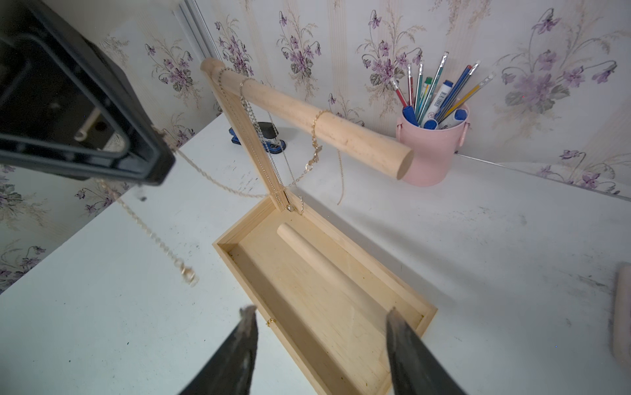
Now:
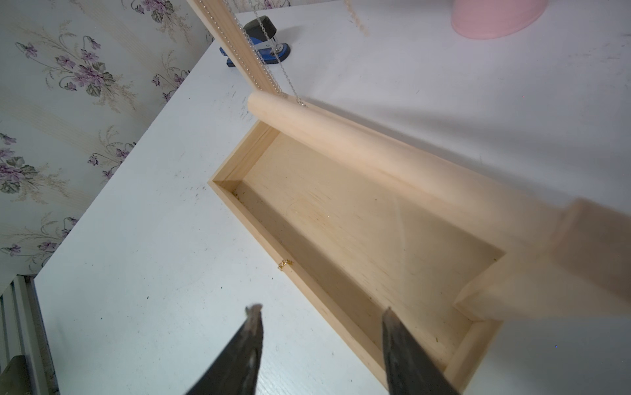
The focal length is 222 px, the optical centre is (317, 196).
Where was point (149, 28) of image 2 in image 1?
[168, 94]
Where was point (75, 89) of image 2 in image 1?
hidden
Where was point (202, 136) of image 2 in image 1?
[202, 196]
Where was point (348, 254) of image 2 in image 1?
[315, 318]
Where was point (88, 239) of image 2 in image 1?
[63, 274]
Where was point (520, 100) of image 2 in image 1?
[427, 228]
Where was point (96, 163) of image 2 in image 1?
[82, 197]
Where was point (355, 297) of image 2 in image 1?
[317, 351]
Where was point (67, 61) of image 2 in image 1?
hidden
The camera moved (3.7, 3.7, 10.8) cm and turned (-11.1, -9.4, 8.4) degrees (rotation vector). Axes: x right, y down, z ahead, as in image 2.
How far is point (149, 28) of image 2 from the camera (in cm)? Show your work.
In image 1: (168, 94)
Lens distortion: small, but non-square pixels can throw off triangulation
Depth ≈ 52.1 cm
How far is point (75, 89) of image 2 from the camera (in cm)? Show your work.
In image 1: hidden, so can't triangulate
Depth ≈ 45.9 cm
